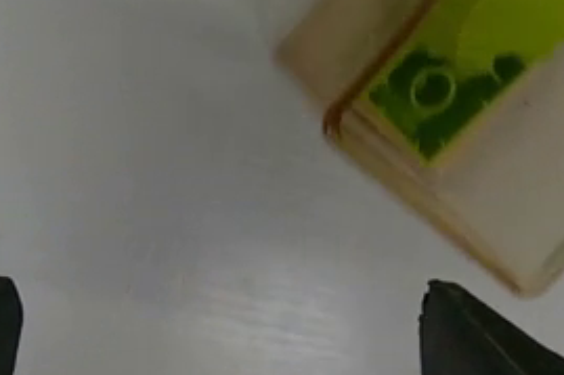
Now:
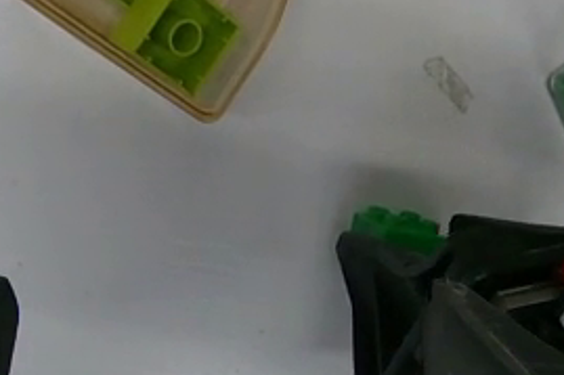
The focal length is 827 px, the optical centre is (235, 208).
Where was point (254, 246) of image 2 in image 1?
hidden
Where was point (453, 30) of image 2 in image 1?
out of view
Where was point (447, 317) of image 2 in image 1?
on the gripper
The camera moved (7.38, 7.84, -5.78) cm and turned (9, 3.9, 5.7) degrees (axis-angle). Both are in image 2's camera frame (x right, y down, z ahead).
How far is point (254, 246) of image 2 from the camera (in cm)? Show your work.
In image 1: hidden, so can't triangulate
Depth ≈ 35.4 cm
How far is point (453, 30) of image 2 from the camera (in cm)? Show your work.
In image 1: out of view, so can't triangulate
Depth ≈ 35.9 cm
